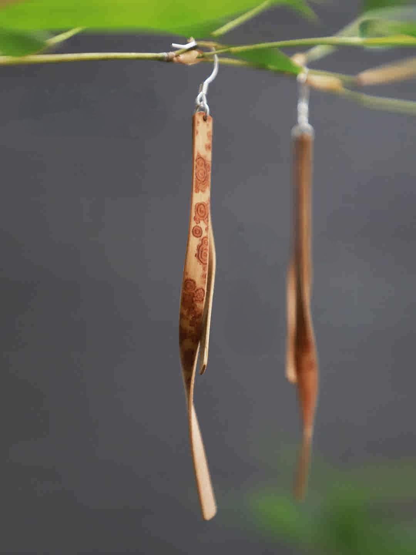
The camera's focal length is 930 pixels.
[INFO] the white metal wire loop at x=204, y=85 depth value (centimetres): 24.2
[INFO] estimated depth of pixel x=309, y=384 (centimetres): 30.8
[INFO] pixel x=62, y=13 distance from viewpoint (centimetres): 19.2
[INFO] distance from camera to pixel x=20, y=8 (centimetres): 19.1
